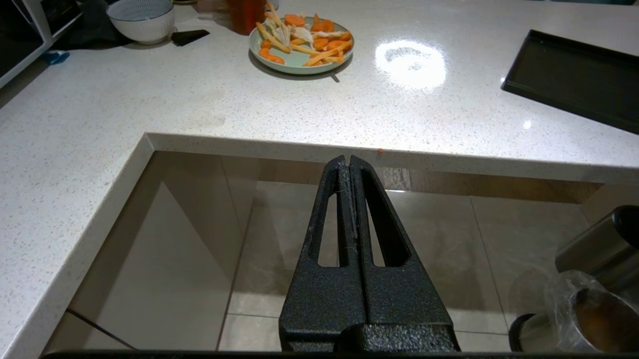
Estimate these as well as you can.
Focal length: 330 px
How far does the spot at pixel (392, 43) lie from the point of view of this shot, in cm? 66.6 centimeters.
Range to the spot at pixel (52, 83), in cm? 53.0 centimeters.
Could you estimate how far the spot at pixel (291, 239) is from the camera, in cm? 132.6 centimeters.
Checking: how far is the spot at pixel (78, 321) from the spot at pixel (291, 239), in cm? 96.0 centimeters.
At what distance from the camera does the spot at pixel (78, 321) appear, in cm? 38.3 centimeters.
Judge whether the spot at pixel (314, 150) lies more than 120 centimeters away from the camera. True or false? False.
